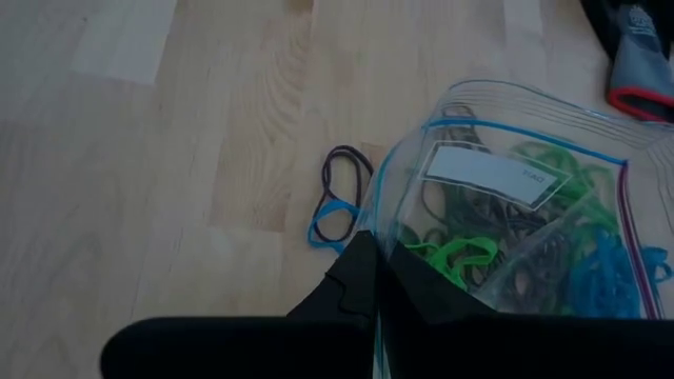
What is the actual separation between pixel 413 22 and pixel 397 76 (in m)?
0.055

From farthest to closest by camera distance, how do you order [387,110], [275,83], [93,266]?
[387,110]
[275,83]
[93,266]

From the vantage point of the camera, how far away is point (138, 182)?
18.2 cm

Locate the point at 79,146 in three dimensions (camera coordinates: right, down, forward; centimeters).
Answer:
(-13.7, -2.4, 17.8)

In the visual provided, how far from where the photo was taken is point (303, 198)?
206 mm

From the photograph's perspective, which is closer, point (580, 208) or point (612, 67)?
point (580, 208)

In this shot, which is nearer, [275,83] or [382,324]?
[382,324]

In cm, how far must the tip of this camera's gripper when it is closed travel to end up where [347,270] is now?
3.3

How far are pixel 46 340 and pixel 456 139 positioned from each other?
0.263 meters

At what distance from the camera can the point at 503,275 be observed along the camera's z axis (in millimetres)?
229

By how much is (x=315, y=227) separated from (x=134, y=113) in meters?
0.121

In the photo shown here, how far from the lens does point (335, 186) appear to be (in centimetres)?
21.4

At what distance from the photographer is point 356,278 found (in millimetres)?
73

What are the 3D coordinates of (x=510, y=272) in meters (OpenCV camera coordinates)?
(0.115, 0.054, 0.230)

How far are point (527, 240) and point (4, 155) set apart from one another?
1.020 feet

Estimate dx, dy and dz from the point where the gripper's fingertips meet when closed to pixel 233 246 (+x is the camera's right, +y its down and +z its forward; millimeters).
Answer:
(-70, 12, 78)

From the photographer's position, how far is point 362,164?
0.224 metres

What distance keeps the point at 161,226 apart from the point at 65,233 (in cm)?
4.3

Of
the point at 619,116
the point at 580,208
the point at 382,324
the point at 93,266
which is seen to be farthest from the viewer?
the point at 619,116

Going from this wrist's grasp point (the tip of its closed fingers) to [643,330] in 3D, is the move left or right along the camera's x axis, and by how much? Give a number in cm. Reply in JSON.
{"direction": "right", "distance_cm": 2.0}

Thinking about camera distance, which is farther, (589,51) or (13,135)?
(589,51)

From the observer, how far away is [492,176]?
253mm

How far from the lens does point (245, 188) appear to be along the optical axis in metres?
0.198

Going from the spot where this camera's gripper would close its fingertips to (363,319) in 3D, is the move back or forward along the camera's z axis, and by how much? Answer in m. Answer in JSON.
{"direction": "back", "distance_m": 0.051}

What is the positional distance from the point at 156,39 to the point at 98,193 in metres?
0.099

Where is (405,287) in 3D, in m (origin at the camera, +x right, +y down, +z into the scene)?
(0.013, 0.019, 0.069)

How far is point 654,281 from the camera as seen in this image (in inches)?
10.28
